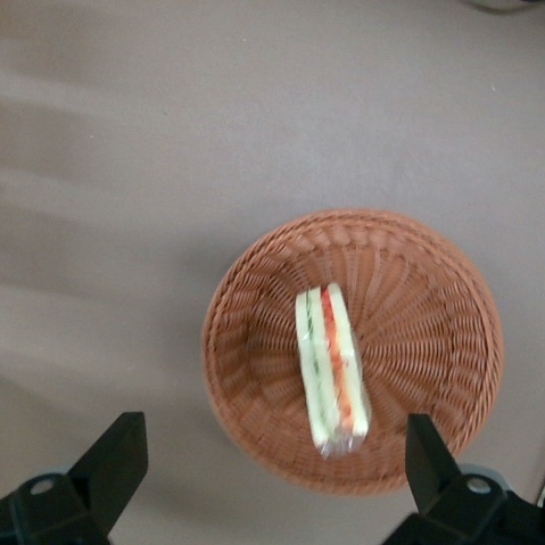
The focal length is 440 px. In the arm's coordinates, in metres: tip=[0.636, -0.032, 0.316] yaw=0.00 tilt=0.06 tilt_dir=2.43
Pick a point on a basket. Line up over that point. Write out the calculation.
Basket: pixel (436, 283)
Where the gripper would land: (311, 294)
Gap right in the image ≈ 0.127 m
Gap up in the image ≈ 0.008 m
Image right, in the arm's axes = (cos(yaw), sin(yaw)) = (cos(0.00), sin(0.00)) = (1.000, 0.000)
Image up, in the arm's axes = (-sin(yaw), cos(yaw)) = (0.000, 1.000)
Move = gap right · image right + gap up · image up = 0.127 · (1.000, 0.000) + 0.008 · (0.000, 1.000) = (0.127, 0.008) m
Goal = tip + move = (0.636, -0.032) + (0.127, 0.008) = (0.763, -0.024) m
Distance to move = √(0.127² + 0.008²) = 0.127 m
Lined up to begin with (within 0.02 m)? 0.127 ≥ 0.02, so no
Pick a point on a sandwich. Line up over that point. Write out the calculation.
Sandwich: pixel (331, 369)
Where the gripper would land: (311, 294)
Gap right in the image ≈ 0.020 m
Gap up in the image ≈ -0.058 m
Image right, in the arm's axes = (cos(yaw), sin(yaw)) = (cos(0.00), sin(0.00)) = (1.000, 0.000)
Image up, in the arm's axes = (-sin(yaw), cos(yaw)) = (0.000, 1.000)
Move = gap right · image right + gap up · image up = 0.020 · (1.000, 0.000) + (-0.058) · (0.000, 1.000) = (0.020, -0.058) m
Goal = tip + move = (0.636, -0.032) + (0.020, -0.058) = (0.656, -0.090) m
Distance to move = √(0.020² + (-0.058)²) = 0.061 m
Lined up to begin with (within 0.02 m)? 0.061 ≥ 0.02, so no
